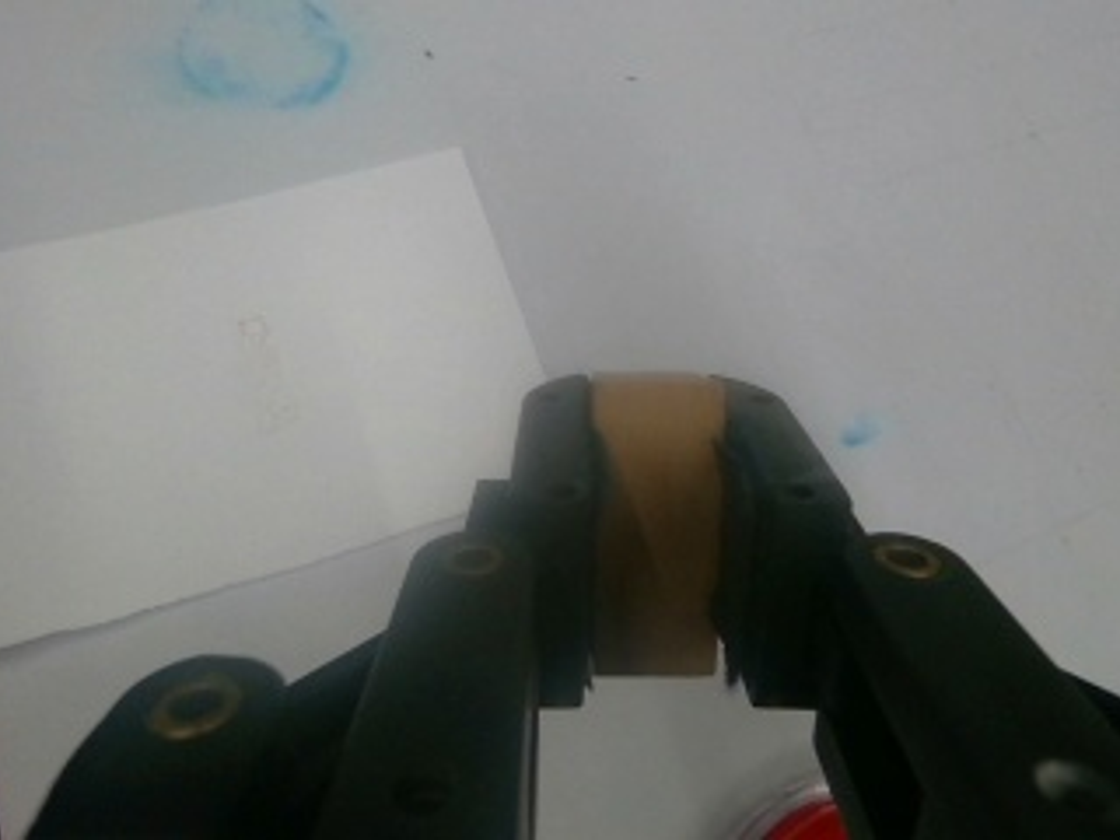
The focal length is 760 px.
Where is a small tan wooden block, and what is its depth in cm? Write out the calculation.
Pixel: (656, 411)
Edges: (658, 379), (658, 673)
Apparent size = 673 - 379 = 294 px
Physical size ≈ 3.8 cm
Depth = focal length · physical size / apparent size = 760 · 3.8 / 294 = 9.8 cm
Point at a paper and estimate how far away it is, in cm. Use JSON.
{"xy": [225, 379], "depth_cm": 19.5}
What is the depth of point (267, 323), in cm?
20.1
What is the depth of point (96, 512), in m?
0.181
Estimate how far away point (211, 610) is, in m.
0.179
